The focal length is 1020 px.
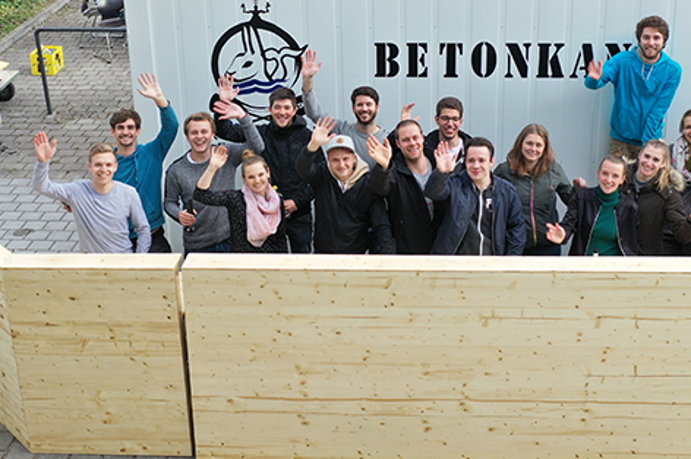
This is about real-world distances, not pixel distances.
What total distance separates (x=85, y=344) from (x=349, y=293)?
5.11ft

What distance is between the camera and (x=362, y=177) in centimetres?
645

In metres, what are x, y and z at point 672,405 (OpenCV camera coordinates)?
(1.85, 1.00, 5.71)

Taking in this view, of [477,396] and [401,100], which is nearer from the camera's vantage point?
[477,396]

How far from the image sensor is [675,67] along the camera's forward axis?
22.5 ft

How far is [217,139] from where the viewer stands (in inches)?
287

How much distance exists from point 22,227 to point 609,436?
19.4 ft

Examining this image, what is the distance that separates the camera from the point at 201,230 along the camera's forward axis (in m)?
6.92

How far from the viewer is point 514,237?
6.33m

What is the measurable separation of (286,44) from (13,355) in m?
2.89

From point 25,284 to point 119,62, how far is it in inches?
360

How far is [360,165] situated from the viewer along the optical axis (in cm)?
649

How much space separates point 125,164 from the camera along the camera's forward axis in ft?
23.1

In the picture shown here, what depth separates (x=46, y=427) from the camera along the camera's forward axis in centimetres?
625

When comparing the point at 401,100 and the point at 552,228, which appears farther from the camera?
the point at 401,100

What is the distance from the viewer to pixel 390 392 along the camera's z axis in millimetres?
5848

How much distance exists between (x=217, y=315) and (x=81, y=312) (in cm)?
77

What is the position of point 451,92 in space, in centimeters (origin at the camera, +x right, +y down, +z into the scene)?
(78, -100, 743)

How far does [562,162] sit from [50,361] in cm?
383

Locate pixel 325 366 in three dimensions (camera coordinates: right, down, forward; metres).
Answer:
(-0.11, 0.77, 5.81)

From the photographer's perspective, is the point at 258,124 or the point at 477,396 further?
the point at 258,124
